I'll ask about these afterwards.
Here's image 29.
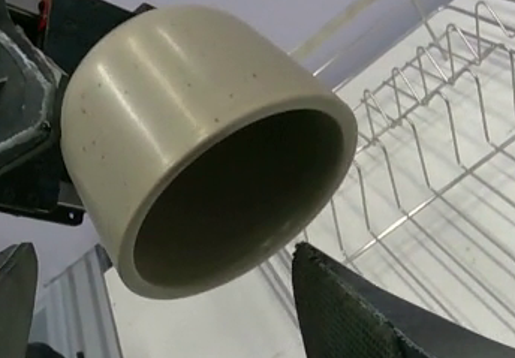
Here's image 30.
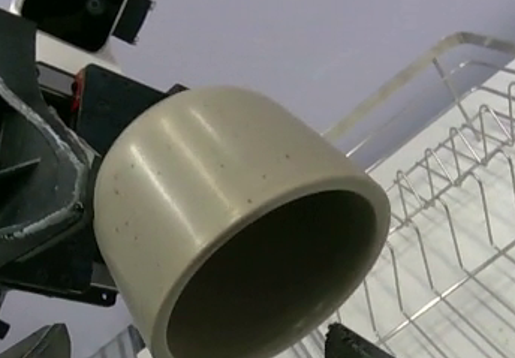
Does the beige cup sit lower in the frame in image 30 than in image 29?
Yes
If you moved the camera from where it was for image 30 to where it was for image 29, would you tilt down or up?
Down
